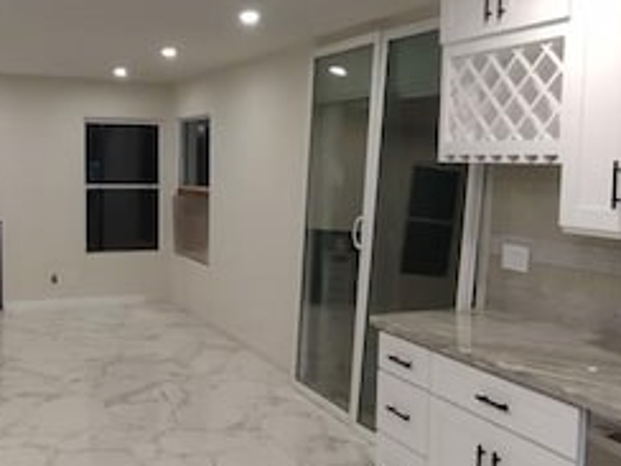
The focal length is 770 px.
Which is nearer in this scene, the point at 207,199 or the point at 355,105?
the point at 355,105

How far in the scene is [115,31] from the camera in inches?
180

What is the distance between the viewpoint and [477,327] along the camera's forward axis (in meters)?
3.18

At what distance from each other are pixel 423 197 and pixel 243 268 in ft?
7.98

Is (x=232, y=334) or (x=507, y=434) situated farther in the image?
(x=232, y=334)

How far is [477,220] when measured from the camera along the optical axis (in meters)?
3.65

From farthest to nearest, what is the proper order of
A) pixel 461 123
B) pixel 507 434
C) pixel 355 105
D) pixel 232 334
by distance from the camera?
pixel 232 334 > pixel 355 105 > pixel 461 123 > pixel 507 434

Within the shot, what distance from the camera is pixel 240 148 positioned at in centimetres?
614

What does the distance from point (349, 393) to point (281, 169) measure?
1.67 metres

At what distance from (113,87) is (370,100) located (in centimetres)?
387

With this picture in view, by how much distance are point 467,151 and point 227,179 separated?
3.49 m

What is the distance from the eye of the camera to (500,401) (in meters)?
2.61

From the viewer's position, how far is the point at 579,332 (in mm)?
3094

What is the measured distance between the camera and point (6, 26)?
14.4 feet

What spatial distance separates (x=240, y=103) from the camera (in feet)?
20.1

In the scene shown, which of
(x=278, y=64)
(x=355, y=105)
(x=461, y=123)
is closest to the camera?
(x=461, y=123)

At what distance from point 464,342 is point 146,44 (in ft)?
10.6

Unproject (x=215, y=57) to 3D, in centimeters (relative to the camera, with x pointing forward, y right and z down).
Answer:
(577, -73, -133)

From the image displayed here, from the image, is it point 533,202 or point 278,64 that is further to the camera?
point 278,64

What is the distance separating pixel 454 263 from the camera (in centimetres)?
383

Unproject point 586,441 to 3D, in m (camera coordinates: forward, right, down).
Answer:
(2.34, 0.79, 0.60)

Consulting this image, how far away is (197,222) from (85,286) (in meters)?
1.30

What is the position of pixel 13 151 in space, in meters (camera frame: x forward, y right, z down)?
(7.09, -2.82, -0.77)
